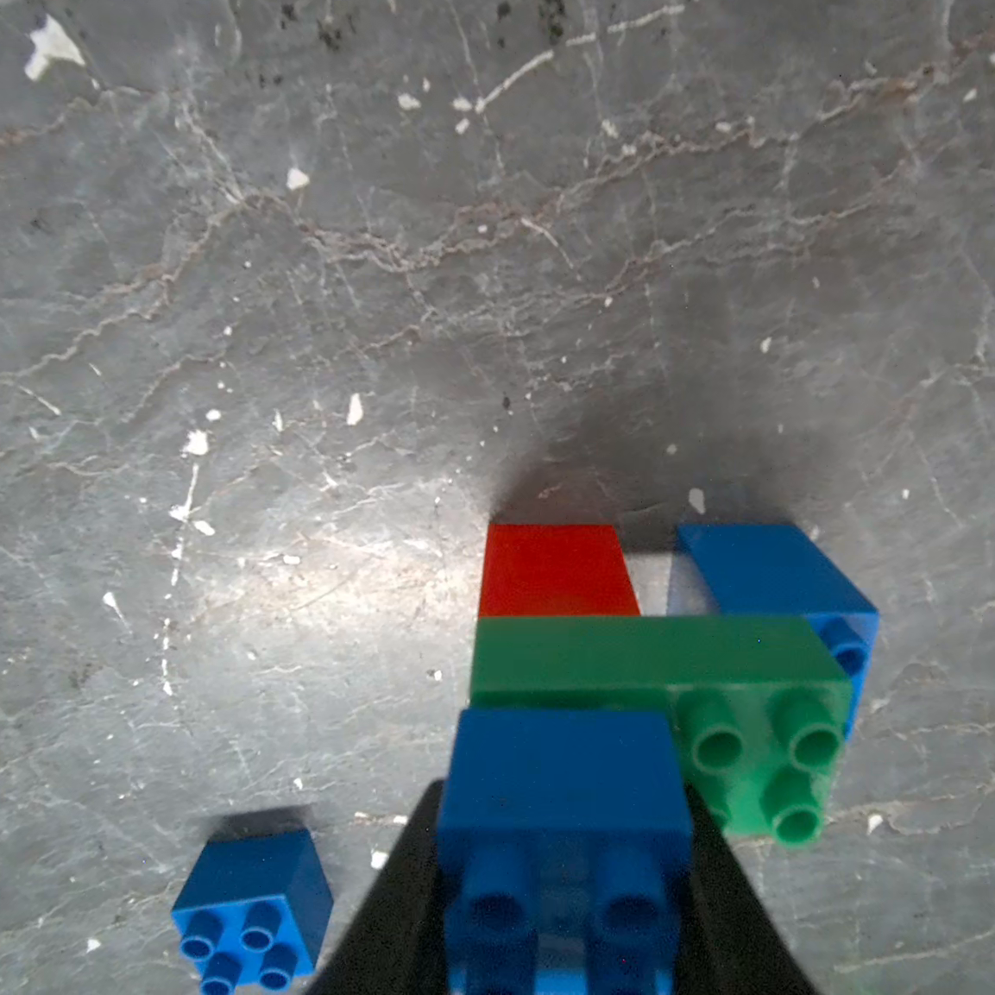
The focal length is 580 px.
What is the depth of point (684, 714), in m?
0.092
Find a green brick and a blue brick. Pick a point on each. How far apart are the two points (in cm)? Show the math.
Green brick: at (748, 687), depth ≈ 9.2 cm
Blue brick: at (254, 903), depth ≈ 15.8 cm
Difference across the image ≈ 13.8 cm
Depth difference = 15.8 − 9.2 = 6.6 cm
Straight-line distance = √(difference across the image² + depth difference²) = √(13.8² + 6.6²) = 15.3 cm
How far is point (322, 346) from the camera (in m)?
0.129
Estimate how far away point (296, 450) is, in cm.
13.6
